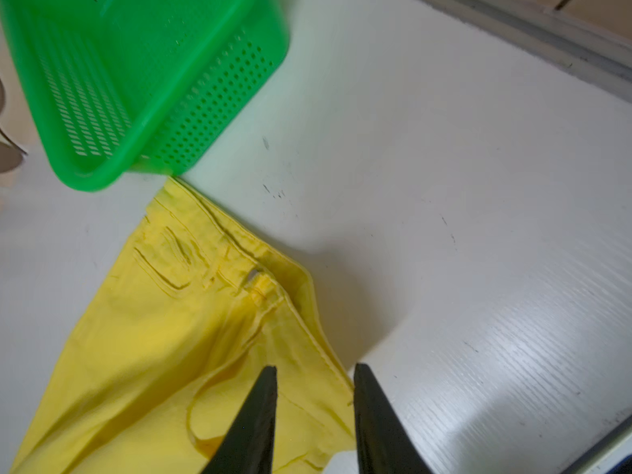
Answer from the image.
1. Sideways adjustment for the basket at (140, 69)? A rough figure will do.
left by 22 cm
2. What's the along-axis gap between the gripper tips and the basket? A rough figure will do.
33 cm
3. Quick one: in the hand's frame, is the basket up or down from the tool line, and how far? A rough figure will do.
up by 10 cm
